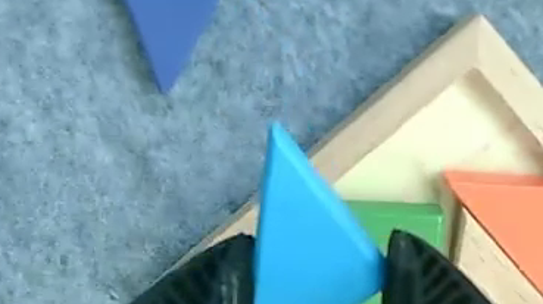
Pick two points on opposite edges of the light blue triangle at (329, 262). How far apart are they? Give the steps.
Actual span ≈ 2.3 cm
Edges: (255, 254), (383, 269)
Span in the image = √((383 − 255)² + (269 − 254)²) = 129 px
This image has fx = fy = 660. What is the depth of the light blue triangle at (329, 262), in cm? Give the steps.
Depth = focal length × actual span / span in the image = 660 × 2.3 / 129 = 11.8 cm
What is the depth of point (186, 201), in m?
0.181
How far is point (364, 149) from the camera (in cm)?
16.7
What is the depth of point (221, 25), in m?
0.167
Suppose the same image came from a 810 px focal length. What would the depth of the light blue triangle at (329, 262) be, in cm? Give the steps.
Depth = focal length × actual span / span in the image = 810 × 2.3 / 129 = 14.4 cm
